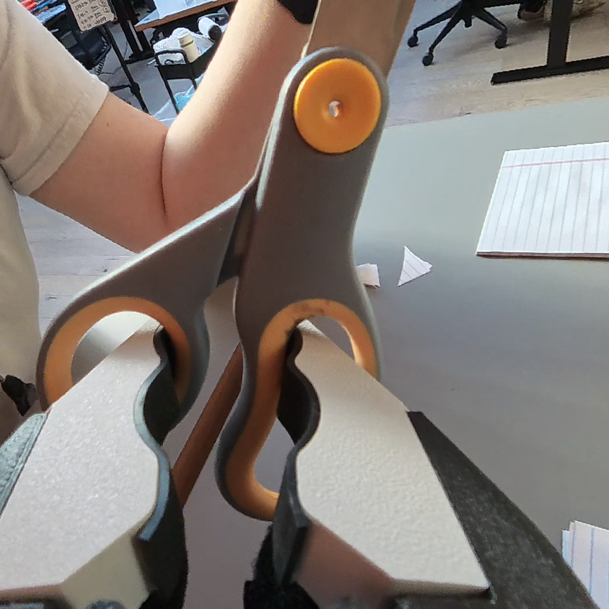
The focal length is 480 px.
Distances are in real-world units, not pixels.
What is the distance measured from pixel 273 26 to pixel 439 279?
7.45 inches

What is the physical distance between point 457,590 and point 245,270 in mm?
76

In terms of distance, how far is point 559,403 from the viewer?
26.2 centimetres

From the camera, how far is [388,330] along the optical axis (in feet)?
1.068

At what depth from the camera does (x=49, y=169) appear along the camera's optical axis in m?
0.364

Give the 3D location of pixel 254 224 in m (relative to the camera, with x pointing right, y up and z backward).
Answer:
(-0.013, 0.017, -0.112)

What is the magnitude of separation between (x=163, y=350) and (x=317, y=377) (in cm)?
3.7

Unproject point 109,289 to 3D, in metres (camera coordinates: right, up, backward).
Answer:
(-0.047, 0.003, -0.109)

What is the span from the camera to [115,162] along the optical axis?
1.245 feet

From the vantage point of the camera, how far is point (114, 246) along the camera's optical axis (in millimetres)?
2662

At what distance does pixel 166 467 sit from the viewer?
0.246 feet

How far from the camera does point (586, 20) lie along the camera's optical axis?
3.039 meters

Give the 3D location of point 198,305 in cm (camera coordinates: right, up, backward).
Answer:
(-2.7, -0.1, -11.4)

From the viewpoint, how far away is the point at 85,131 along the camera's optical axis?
1.195ft

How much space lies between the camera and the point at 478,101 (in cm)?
270.0
